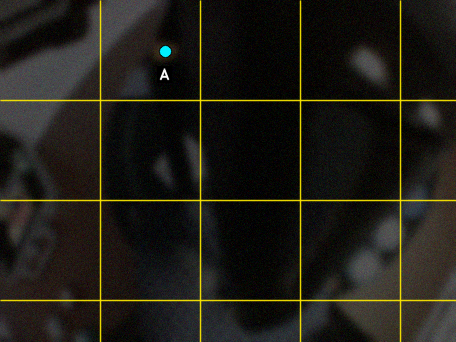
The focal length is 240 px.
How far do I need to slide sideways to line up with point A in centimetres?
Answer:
12.3 left
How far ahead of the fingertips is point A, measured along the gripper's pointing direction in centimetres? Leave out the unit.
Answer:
35.5
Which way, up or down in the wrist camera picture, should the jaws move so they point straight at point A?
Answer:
up
